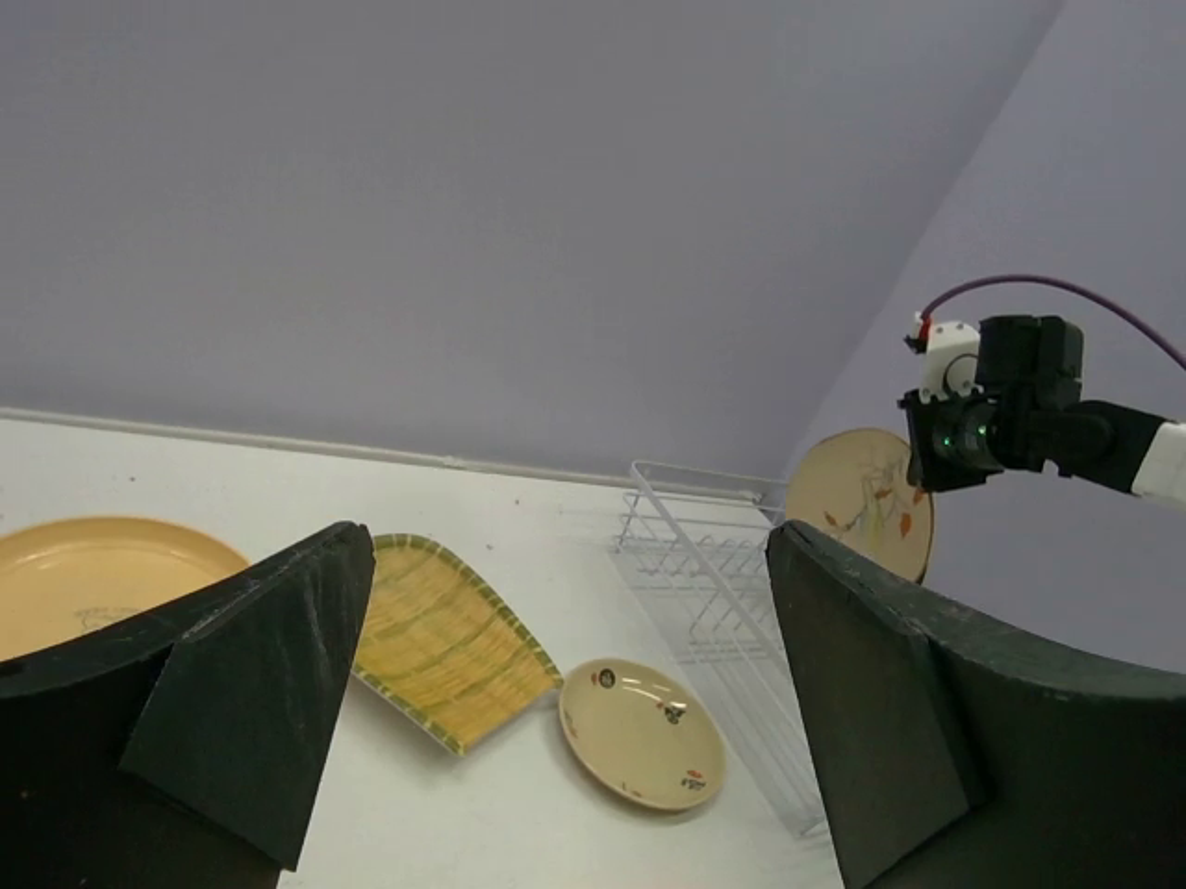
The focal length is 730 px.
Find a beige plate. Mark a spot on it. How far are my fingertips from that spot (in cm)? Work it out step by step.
Where the fingertips would meet: at (569, 534), depth ≈ 14.9 cm
Beige plate: at (643, 732), depth ≈ 61.5 cm
Forward = object depth - fingertip depth = 61.5 - 14.9 = 46.6 cm
Right of the fingertips ≈ 4.5 cm
Down from the fingertips ≈ 22.0 cm
Total distance = √(forward² + right² + down²) = √(46.6² + 4.5² + 22.0²) = 51.7 cm
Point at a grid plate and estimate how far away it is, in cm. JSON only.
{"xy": [441, 639], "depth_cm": 60.1}
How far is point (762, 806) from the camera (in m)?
0.60
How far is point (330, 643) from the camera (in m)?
0.13
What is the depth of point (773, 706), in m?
0.72
